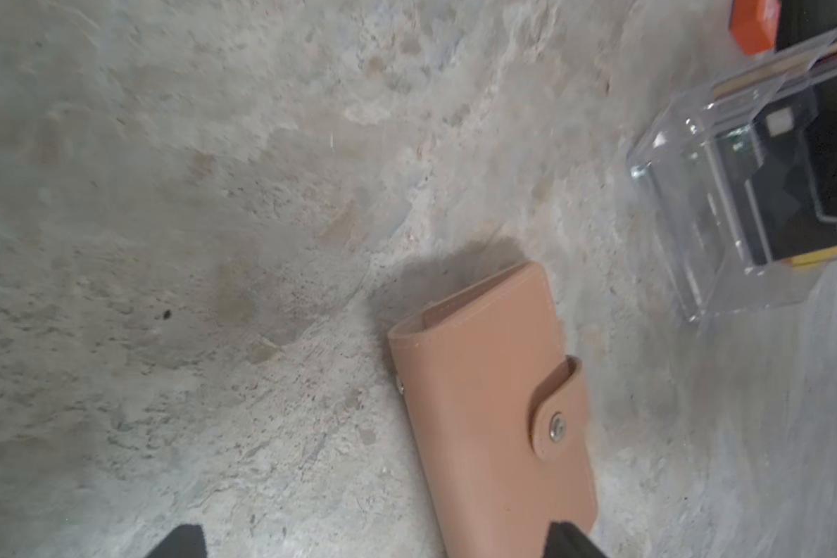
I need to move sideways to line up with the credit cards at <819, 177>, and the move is 225 mm right.
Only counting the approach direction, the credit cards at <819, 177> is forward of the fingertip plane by 165 mm.
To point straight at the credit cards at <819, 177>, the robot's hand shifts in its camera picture up.
